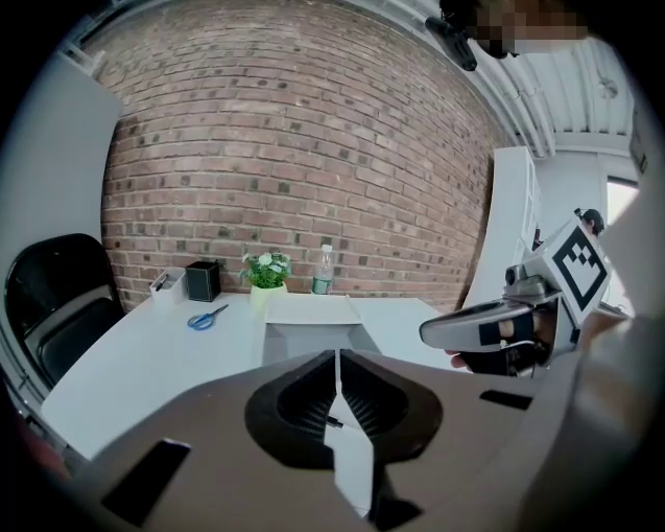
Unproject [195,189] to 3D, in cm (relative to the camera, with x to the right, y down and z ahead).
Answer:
(-48.3, -27.1, 42.6)

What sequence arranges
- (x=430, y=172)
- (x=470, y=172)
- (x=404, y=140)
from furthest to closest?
(x=470, y=172)
(x=430, y=172)
(x=404, y=140)

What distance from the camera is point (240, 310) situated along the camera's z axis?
0.457 m

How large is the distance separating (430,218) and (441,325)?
2.624 feet

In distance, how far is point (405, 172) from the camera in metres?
0.631

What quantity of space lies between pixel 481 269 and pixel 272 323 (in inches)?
51.51

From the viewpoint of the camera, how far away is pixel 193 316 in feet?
1.192

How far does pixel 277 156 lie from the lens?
0.480 meters

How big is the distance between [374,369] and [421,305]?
78.7 centimetres

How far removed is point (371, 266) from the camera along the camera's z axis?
0.710m

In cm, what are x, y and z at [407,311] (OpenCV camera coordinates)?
(32.9, 20.1, 63.6)

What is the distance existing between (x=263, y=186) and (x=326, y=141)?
28.9 centimetres

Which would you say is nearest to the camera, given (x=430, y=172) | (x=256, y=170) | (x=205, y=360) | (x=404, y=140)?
(x=205, y=360)

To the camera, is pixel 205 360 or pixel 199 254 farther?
pixel 199 254

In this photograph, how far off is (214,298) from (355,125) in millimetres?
850

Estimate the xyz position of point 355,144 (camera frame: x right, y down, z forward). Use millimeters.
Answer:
(90, -485, 539)

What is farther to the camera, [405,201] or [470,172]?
[470,172]

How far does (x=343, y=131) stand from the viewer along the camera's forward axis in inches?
20.11

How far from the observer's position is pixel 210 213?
0.467 metres

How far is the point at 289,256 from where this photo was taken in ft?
1.931

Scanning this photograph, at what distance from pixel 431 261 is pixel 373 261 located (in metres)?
0.405

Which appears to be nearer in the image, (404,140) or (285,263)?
(285,263)

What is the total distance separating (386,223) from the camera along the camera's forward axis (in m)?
0.673
